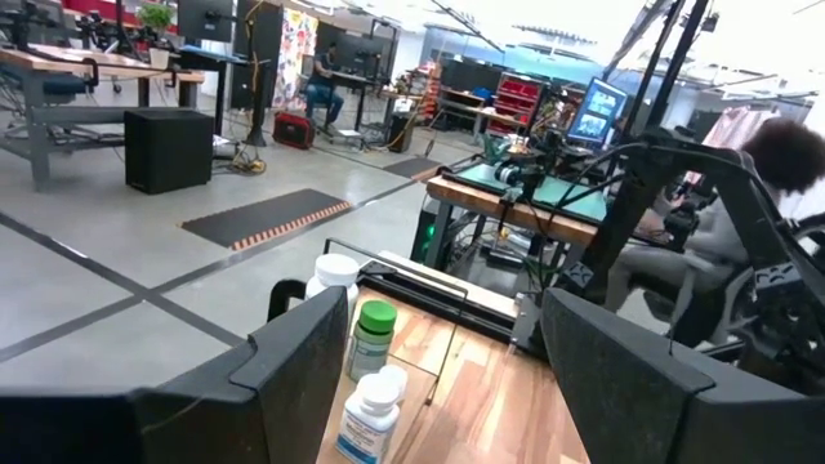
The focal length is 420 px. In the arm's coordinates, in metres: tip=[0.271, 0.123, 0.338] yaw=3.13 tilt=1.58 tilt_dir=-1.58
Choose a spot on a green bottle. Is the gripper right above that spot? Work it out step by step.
Green bottle: at (374, 337)
Spot straight below the gripper: below the picture
Gap right in the picture ≈ -0.012 m
Gap up in the picture ≈ 0.326 m
Picture right, in the arm's axes = (cos(yaw), sin(yaw)) = (cos(3.13), sin(3.13)) = (-1.000, 0.012)
Picture up, in the arm's axes = (-sin(yaw), cos(yaw)) = (-0.012, -1.000)
Move = gap right · picture right + gap up · picture up = -0.012 · (-1.000, 0.012) + 0.326 · (-0.012, -1.000) = (0.008, -0.326) m
Target = tip + move = (0.271, 0.123) + (0.008, -0.326) = (0.279, -0.203) m
Length of the move = √(0.008² + (-0.326)²) = 0.326 m
Lined up (within 0.02 m)? 0.326 ≥ 0.02, so no
